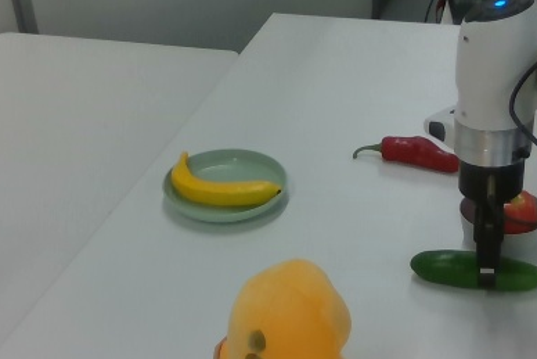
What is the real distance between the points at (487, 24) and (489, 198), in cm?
21.4
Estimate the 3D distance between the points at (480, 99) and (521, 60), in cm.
5.8
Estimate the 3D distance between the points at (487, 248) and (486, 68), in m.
0.22
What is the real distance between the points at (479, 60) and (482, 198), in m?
0.18
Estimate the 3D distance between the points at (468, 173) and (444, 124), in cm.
6.6
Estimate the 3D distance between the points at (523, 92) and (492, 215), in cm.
16.1
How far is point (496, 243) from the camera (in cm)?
99.1
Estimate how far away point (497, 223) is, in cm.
100.9
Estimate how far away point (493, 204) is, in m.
1.00
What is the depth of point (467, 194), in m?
1.01
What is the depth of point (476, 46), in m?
0.89
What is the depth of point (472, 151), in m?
0.96
